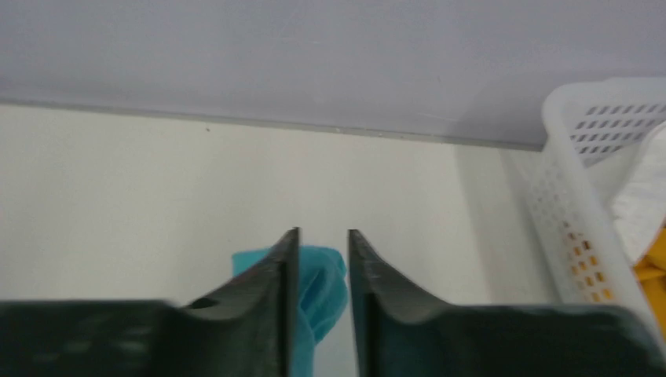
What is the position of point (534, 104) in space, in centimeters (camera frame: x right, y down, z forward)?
(18.9, -8.1, 31.6)

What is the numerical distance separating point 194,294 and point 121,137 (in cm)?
17.7

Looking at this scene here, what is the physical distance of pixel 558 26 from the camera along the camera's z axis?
24.8cm

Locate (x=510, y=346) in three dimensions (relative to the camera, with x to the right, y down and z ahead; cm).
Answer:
(1.7, 1.5, 3.2)

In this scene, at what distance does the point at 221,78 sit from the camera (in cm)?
31.0

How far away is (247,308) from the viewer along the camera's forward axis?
0.228 ft

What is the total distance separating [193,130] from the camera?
33.8 cm

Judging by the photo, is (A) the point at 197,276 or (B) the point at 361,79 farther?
(B) the point at 361,79

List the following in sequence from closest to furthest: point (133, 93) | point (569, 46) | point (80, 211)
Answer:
1. point (569, 46)
2. point (80, 211)
3. point (133, 93)

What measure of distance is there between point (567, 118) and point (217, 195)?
29.5cm

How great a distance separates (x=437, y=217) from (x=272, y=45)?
20.6cm

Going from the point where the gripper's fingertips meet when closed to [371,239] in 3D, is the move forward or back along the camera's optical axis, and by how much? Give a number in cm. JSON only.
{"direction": "forward", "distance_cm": 14.6}

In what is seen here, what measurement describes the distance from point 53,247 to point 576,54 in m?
0.453

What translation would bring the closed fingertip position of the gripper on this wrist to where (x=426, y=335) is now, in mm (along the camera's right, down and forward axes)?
(16, -2, -105)

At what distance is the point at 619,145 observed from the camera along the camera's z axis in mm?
290

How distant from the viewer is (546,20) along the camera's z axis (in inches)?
9.61

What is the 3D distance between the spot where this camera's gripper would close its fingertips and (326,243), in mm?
144

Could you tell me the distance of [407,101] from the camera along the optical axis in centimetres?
32.3

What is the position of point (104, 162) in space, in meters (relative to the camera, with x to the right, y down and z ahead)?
(-0.215, -0.026, 0.315)

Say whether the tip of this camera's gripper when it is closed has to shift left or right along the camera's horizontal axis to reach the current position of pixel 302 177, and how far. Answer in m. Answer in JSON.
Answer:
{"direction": "left", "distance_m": 0.025}

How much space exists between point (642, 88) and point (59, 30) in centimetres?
46.5

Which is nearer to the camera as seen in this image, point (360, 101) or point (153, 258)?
point (153, 258)

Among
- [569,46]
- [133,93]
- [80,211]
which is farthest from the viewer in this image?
[133,93]

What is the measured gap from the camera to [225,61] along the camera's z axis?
0.293 meters

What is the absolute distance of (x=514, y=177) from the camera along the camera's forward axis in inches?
13.17

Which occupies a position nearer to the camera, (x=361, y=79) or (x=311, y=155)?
(x=361, y=79)

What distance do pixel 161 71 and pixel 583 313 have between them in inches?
13.68
